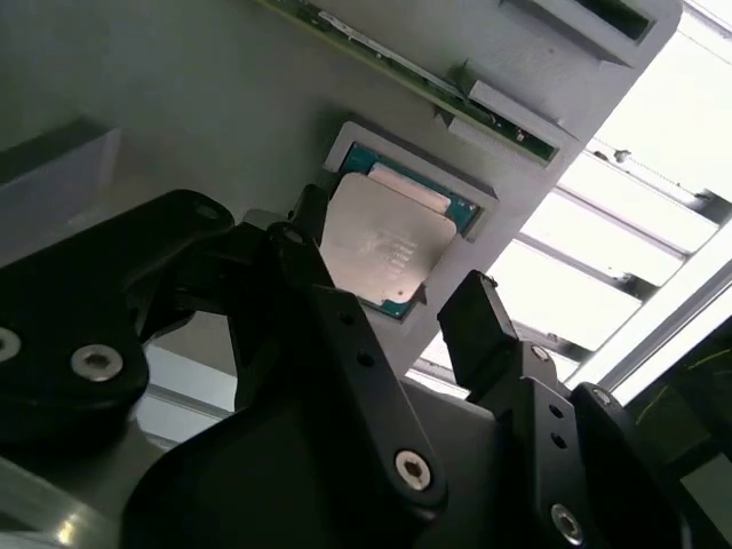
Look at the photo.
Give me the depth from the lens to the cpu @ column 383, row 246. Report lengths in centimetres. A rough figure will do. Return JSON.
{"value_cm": 16}
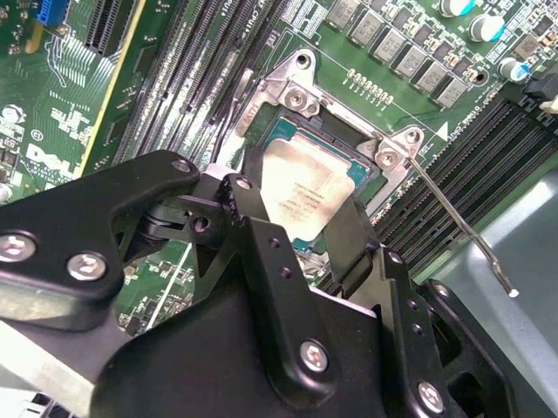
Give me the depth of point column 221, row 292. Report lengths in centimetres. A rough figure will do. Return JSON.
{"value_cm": 8}
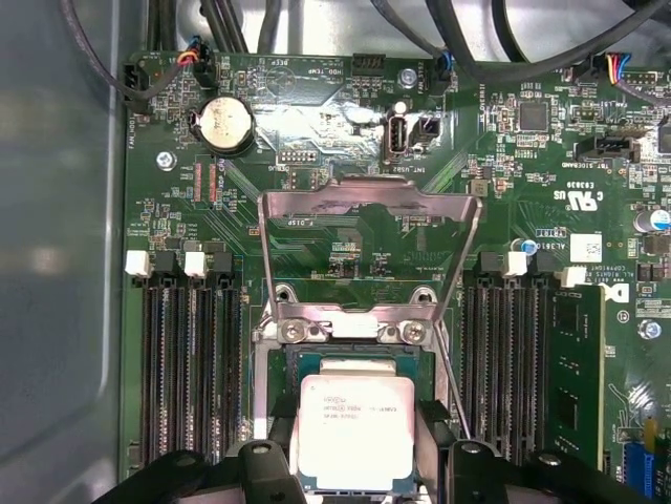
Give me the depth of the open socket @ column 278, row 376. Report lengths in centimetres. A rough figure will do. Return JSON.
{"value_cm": 16}
